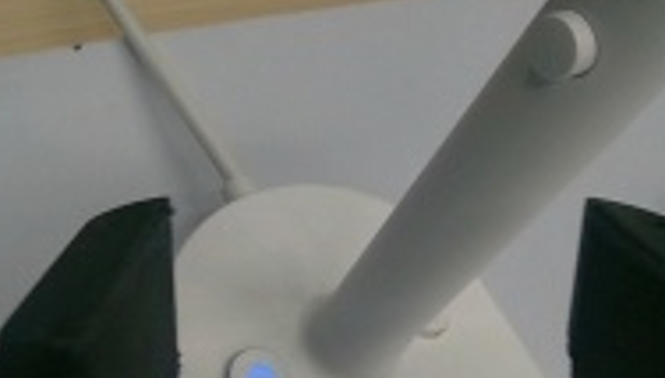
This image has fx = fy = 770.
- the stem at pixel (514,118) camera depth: 0.121 m.
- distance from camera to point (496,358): 0.211 m.
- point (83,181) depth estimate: 0.232 m.
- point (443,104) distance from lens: 0.311 m.
